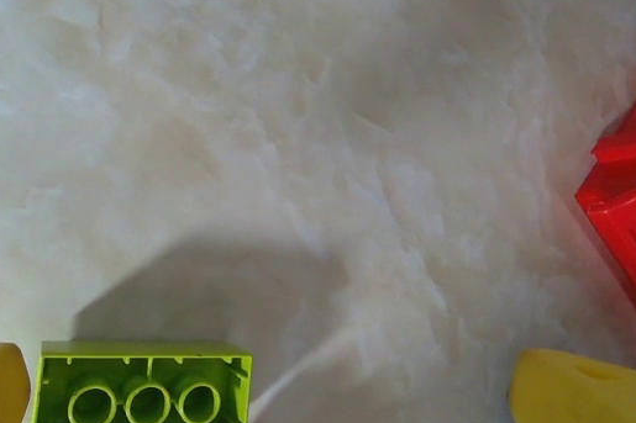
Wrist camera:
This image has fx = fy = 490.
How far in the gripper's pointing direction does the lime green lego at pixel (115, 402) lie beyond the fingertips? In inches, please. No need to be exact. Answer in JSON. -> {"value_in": 1}
